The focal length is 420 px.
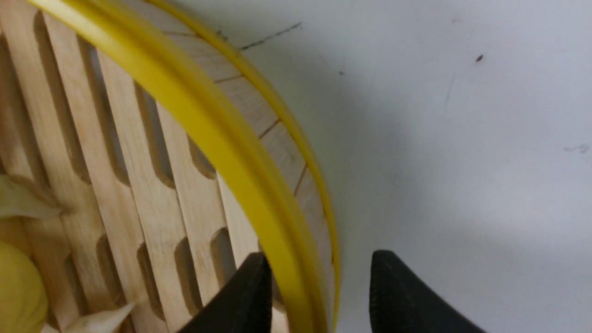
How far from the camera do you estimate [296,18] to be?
0.132 m

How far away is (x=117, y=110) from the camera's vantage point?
122 mm

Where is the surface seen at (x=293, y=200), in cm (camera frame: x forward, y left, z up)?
(9.4, 0.3, -0.6)

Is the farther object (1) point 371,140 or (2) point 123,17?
(1) point 371,140

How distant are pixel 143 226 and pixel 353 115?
0.249 ft

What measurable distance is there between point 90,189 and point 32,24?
50 mm

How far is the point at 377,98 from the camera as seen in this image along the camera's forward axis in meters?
0.136

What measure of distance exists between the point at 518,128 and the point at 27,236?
159mm

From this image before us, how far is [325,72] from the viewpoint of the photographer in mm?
136

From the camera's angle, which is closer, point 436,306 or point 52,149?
point 436,306

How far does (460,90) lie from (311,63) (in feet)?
0.158

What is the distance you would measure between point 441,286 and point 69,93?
0.138 metres

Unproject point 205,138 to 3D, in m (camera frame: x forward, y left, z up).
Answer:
(0.083, 0.020, 0.007)

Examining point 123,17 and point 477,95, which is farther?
point 477,95

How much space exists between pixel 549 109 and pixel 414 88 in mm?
42

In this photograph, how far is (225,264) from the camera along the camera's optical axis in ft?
0.461

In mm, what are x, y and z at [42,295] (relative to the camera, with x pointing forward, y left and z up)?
(131, 82, -38)

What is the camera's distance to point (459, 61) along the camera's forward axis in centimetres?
13.1

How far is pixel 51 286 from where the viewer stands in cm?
13.7

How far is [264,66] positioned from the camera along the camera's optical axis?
13.7cm

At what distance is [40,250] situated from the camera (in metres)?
0.134
